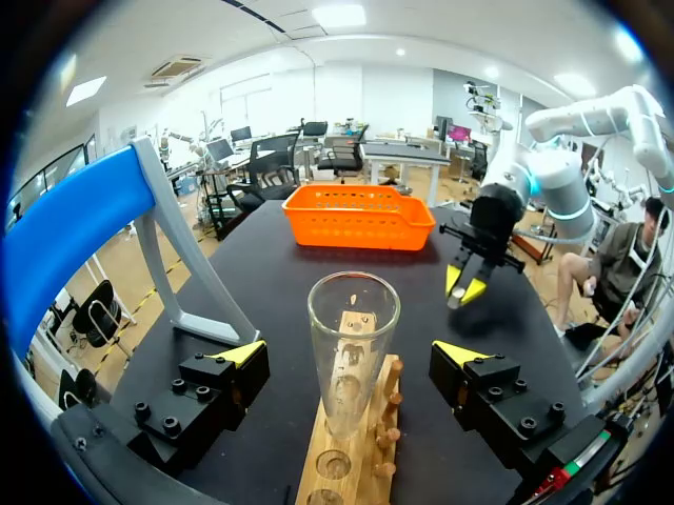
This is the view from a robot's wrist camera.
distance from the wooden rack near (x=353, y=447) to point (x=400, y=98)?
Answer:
about 5.38 meters
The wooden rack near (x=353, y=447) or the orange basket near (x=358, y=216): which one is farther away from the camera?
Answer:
the orange basket
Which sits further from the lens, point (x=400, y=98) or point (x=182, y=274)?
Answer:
point (x=400, y=98)
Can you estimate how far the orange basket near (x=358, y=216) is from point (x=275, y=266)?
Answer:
about 0.18 meters
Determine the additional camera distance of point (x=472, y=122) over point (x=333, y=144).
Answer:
about 0.59 meters
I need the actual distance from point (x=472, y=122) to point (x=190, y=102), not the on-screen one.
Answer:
about 6.77 meters
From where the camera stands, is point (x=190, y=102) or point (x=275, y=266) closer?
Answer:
point (x=275, y=266)
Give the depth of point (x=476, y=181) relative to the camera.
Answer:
about 3.96 meters
